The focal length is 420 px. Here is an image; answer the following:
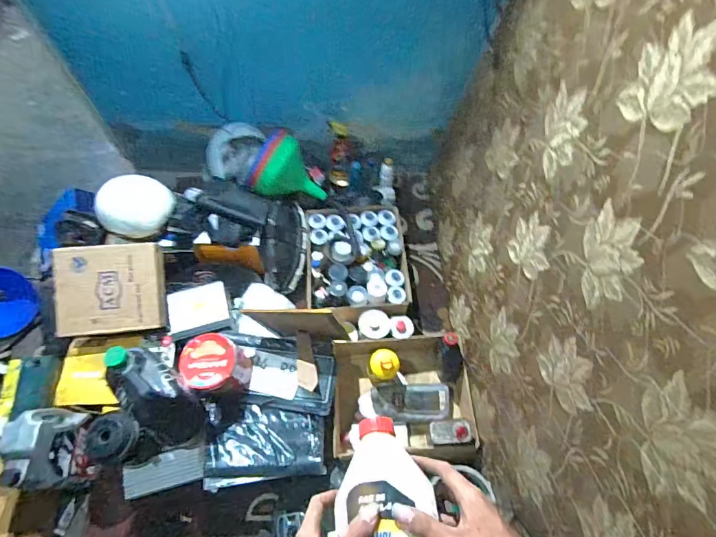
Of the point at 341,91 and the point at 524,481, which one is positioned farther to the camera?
the point at 341,91

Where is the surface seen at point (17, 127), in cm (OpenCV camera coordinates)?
(-148.3, -61.5, 180.8)

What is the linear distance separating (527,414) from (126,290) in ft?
3.98

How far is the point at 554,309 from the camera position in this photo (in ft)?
2.83

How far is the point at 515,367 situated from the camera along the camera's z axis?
3.368 feet

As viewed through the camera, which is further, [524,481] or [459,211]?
[459,211]

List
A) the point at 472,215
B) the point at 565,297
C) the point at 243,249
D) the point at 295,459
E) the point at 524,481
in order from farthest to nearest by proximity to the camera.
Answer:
the point at 243,249 > the point at 472,215 > the point at 295,459 > the point at 524,481 > the point at 565,297

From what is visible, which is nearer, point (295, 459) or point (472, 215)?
point (295, 459)

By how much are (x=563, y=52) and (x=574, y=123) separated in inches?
6.37

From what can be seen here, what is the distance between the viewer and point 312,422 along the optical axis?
1.17 meters

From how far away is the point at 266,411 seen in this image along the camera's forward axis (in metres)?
1.20

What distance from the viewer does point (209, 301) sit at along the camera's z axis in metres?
1.35

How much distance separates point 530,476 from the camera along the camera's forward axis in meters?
0.96

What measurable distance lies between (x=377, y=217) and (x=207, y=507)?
3.544 feet

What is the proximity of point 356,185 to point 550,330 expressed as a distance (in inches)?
40.40

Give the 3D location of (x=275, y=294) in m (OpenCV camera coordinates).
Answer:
(-0.298, 0.095, 1.493)

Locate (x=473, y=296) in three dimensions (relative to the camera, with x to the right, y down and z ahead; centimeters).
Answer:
(34.6, 8.4, 124.8)

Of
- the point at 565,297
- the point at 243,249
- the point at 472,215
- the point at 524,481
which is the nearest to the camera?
the point at 565,297

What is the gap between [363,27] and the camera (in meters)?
1.46

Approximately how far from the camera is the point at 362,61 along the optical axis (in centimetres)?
149.3

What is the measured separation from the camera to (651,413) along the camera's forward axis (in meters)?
0.61

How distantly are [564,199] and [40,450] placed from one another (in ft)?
4.58

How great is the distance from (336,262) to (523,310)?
63.0 cm
